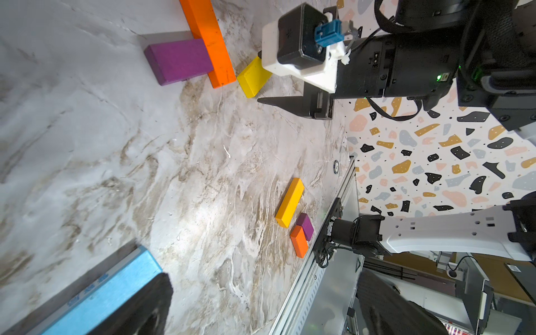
How far apart sideways are the gripper tips and the yellow block seen at 287,208, and in what direction (mm)? No need to be exact.
=> Probably 42 mm right.
What tool-frame translation puts the tip on the short purple block seen at 179,60 (mm)? No need to be exact.
=> The move is 80 mm left, 97 mm up and 141 mm forward.
Which way should I jog the tool to line it up with the orange block seen at 298,240, left or right?
=> Going by the photo, right.
Does the TCP fall short of the yellow block seen at 287,208 after 100 mm along its heading? (Y/N)
=> Y
